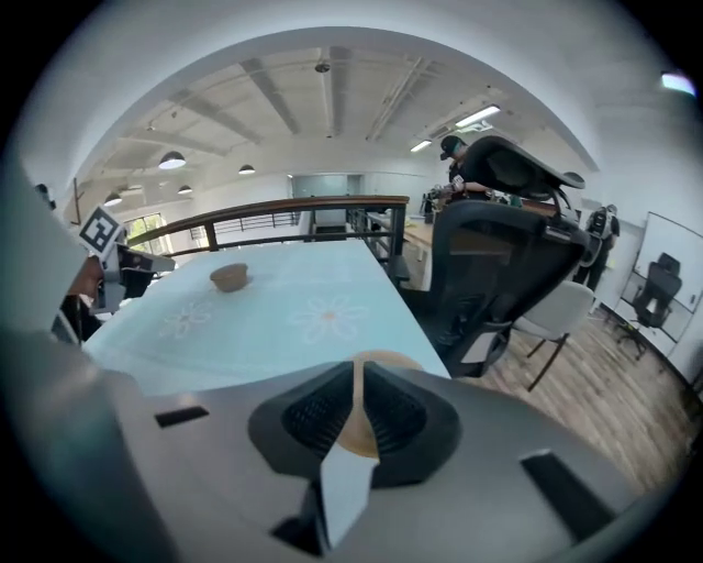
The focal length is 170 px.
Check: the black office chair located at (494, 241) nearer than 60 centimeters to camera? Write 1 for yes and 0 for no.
1
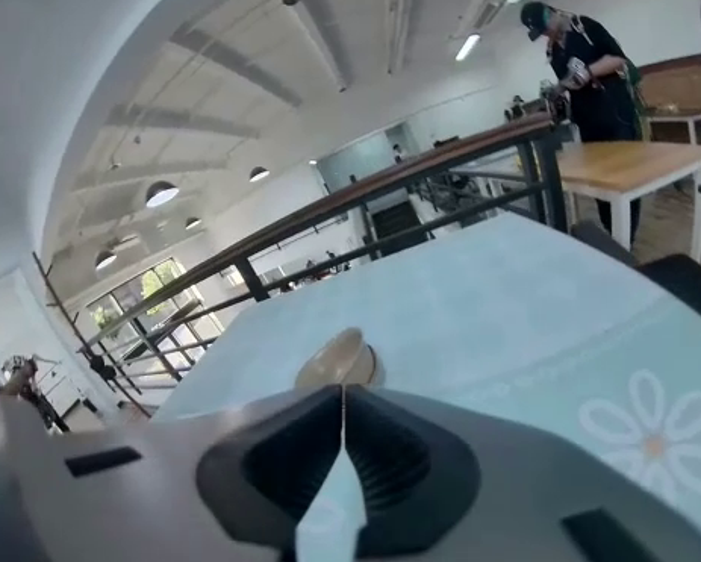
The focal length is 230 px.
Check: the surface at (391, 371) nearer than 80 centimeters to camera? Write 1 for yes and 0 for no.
1
